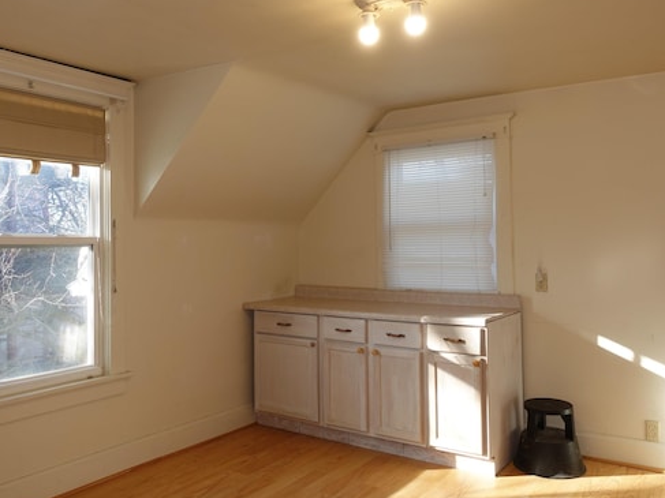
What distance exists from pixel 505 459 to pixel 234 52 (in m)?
2.73

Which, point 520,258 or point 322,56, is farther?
point 520,258

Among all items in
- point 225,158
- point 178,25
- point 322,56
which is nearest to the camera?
point 178,25

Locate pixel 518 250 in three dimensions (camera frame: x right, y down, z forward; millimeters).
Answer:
(1187, 8, 3955)

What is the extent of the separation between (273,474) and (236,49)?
2330mm

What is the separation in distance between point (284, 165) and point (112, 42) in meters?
1.53

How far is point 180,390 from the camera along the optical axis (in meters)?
4.02

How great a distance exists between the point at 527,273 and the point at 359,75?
1.63 meters

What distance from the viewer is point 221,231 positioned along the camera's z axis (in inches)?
170

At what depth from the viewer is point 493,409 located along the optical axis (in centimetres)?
351

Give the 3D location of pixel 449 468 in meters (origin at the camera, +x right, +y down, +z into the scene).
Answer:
(0.68, 1.28, 3.64)

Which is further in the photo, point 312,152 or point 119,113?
point 312,152

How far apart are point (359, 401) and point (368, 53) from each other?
2116 mm

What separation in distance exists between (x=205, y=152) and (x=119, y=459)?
1842 mm

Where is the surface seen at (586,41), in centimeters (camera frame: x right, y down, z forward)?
(122, -100, 294)

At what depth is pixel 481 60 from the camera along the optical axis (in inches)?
128

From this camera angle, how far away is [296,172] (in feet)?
14.3

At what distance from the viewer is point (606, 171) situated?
12.0ft

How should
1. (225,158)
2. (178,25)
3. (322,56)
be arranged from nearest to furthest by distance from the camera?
1. (178,25)
2. (322,56)
3. (225,158)

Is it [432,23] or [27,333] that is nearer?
[432,23]

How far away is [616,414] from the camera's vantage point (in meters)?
3.66

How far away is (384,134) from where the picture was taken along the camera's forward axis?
445 centimetres

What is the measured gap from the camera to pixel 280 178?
429cm
